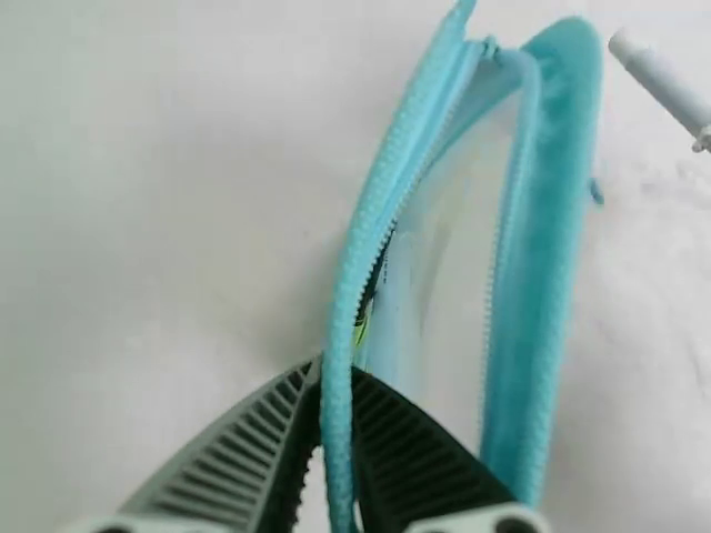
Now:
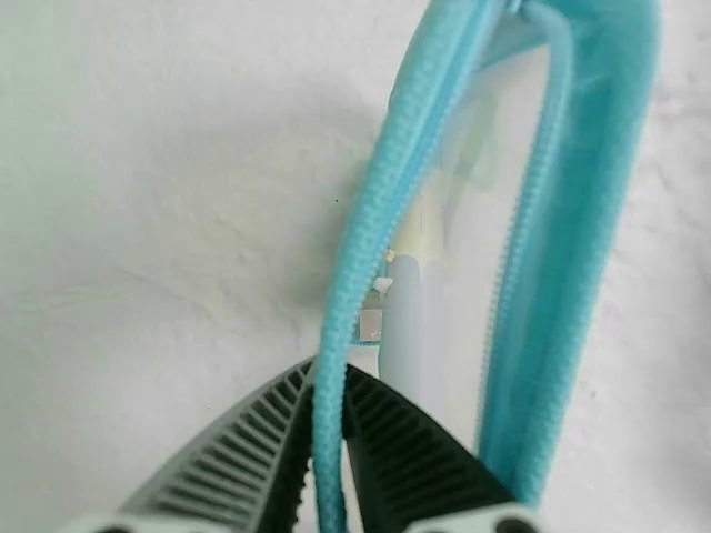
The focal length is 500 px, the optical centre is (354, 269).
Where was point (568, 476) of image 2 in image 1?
out of view
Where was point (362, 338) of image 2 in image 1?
hidden
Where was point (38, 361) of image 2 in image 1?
[39, 442]
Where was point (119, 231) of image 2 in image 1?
[122, 315]
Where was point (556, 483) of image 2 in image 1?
out of view
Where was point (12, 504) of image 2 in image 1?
out of view
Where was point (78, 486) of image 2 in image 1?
out of view
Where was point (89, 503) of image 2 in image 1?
out of view
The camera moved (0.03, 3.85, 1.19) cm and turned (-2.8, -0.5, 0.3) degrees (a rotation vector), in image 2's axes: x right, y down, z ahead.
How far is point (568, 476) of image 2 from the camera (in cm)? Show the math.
Match in image 1: out of view, so can't triangulate
Depth by eye ~ 28.1 cm
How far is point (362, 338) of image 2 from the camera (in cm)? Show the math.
Match in image 1: hidden, so can't triangulate
Depth by eye ~ 29.5 cm
